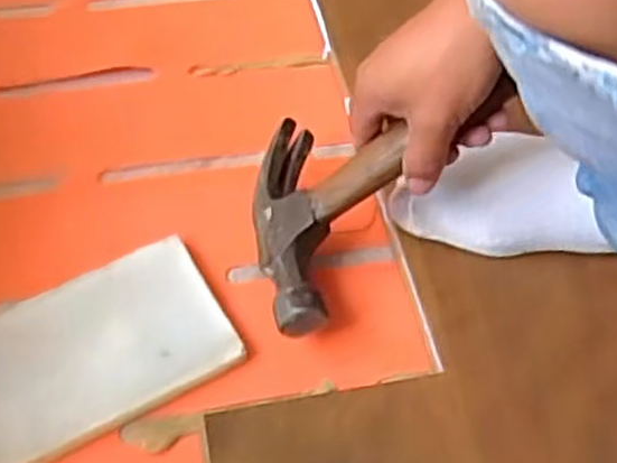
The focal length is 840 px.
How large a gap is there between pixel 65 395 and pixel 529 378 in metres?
0.284

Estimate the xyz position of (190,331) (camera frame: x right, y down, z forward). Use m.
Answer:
(-0.075, 0.063, 0.535)

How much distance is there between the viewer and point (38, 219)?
0.595 meters

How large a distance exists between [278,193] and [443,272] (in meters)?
0.124

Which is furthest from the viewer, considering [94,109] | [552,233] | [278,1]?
[278,1]

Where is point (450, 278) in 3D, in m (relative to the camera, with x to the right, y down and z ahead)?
(0.095, 0.031, 0.572)

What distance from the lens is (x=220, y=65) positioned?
681 millimetres

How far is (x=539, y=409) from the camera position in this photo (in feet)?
1.711

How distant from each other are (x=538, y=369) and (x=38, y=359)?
310 millimetres

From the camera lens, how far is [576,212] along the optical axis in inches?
21.38

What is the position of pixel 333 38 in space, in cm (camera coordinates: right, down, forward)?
(2.1, -16.2, 69.9)

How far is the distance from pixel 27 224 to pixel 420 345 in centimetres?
28.8

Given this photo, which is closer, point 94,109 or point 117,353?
point 117,353

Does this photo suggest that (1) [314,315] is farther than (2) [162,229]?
No

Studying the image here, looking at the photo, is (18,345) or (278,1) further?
(278,1)

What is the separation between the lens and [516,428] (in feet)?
1.682

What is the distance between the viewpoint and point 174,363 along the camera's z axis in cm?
52.5

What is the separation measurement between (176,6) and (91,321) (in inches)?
12.49

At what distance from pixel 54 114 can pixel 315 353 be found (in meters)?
0.281

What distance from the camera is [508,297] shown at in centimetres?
56.7

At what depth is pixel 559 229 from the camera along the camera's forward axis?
21.91 inches

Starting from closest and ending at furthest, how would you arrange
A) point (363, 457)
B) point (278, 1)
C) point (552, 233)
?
point (363, 457) < point (552, 233) < point (278, 1)

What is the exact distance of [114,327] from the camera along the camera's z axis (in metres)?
0.530
